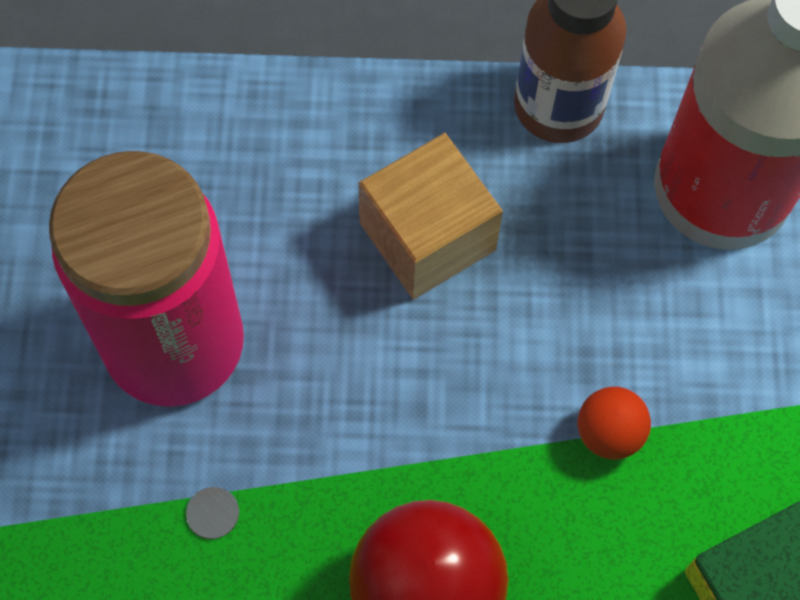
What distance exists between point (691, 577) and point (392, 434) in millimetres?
148

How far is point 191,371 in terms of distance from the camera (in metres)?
0.65

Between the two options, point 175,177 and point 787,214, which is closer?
point 175,177

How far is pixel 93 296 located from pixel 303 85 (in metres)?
0.22

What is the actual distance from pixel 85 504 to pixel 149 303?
5.49 inches

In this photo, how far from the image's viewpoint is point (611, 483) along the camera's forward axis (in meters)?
0.68

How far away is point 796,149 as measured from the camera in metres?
0.63

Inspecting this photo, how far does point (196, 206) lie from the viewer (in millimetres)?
577

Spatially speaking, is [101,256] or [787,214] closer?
[101,256]

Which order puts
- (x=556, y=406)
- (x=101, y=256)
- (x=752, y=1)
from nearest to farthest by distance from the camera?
(x=101, y=256) < (x=752, y=1) < (x=556, y=406)

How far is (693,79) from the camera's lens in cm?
64.6

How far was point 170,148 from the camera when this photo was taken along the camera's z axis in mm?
742

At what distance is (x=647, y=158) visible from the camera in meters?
0.74

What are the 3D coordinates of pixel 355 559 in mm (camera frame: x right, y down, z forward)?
(-18, 107, 622)

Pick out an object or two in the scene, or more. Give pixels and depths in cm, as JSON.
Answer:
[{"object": "ball", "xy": [614, 423], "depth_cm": 65.9}, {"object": "cube", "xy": [429, 215], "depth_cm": 67.7}]

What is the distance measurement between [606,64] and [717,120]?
7.2 centimetres

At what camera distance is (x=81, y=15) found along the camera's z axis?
105.1cm

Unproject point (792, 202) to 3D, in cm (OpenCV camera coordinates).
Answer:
(18.1, -4.5, 69.3)
